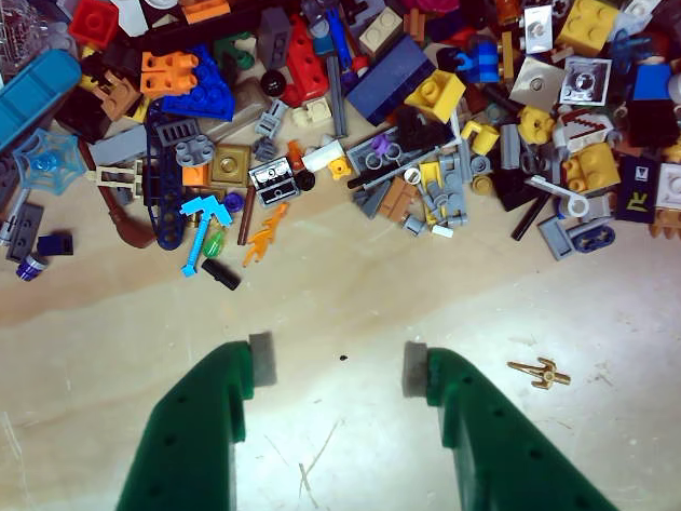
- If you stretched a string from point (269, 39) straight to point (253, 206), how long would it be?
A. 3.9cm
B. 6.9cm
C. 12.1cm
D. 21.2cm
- B. 6.9cm
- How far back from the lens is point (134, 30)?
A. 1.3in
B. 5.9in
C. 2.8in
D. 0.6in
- B. 5.9in
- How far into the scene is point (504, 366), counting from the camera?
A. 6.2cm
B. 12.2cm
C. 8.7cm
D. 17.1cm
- D. 17.1cm
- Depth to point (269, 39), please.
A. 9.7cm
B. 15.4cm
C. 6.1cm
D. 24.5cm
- B. 15.4cm
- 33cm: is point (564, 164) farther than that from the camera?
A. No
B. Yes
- A. No
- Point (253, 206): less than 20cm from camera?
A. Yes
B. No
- A. Yes
